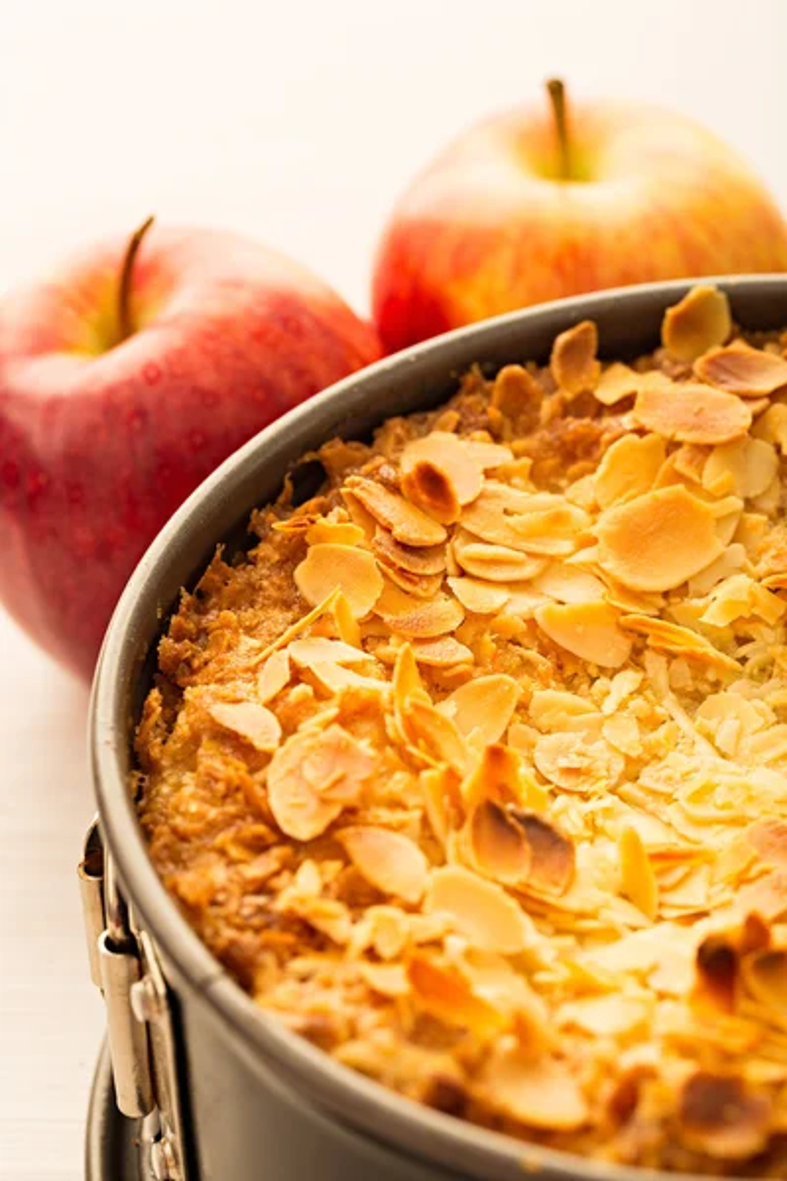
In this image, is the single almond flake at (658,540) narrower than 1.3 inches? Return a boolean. True
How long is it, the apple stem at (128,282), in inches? 0.8 inches
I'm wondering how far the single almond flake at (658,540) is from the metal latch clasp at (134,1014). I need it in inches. 4.0 inches
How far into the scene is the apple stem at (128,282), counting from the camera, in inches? 16.8 inches
